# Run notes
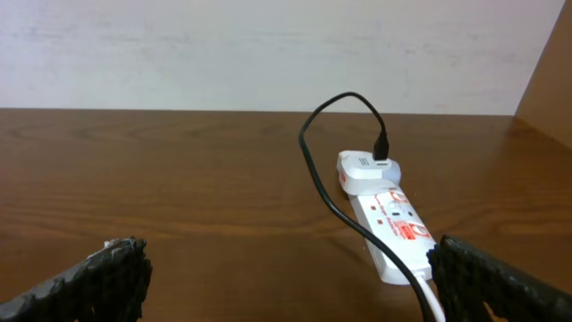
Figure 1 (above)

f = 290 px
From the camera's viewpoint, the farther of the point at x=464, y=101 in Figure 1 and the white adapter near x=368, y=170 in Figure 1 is the point at x=464, y=101 in Figure 1.
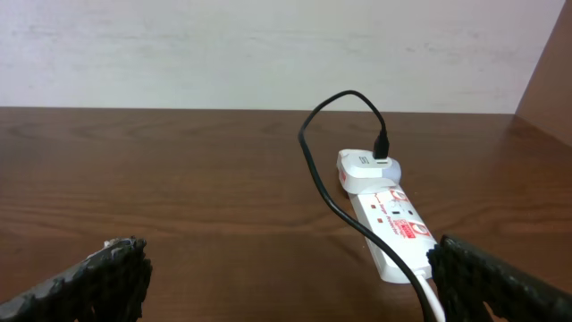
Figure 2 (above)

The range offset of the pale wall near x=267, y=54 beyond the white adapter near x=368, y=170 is 8.7 inches.
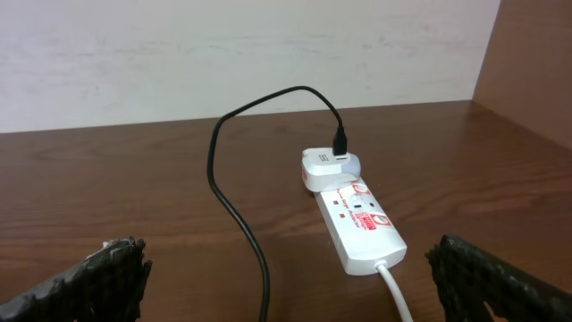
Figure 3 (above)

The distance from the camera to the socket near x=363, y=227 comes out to 11.7 inches.
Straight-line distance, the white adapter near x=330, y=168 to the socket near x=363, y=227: 3.0 inches.
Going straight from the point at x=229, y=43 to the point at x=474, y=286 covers 21.8 inches.
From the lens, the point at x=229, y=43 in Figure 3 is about 21.4 inches away.
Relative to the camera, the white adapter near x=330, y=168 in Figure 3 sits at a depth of 13.4 inches.
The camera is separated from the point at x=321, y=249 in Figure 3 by 12.1 inches.
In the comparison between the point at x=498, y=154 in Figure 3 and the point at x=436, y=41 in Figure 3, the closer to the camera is the point at x=498, y=154 in Figure 3.
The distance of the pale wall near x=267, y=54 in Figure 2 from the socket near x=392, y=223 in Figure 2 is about 15.6 inches.
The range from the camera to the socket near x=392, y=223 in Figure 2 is 11.7 inches.
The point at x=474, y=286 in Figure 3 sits 2.9 inches from the camera.
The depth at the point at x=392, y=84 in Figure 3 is 25.1 inches.
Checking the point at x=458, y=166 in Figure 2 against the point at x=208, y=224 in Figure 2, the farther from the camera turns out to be the point at x=458, y=166 in Figure 2.
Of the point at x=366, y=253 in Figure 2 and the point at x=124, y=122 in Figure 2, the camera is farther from the point at x=124, y=122 in Figure 2.
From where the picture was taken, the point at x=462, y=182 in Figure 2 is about 15.9 inches away.
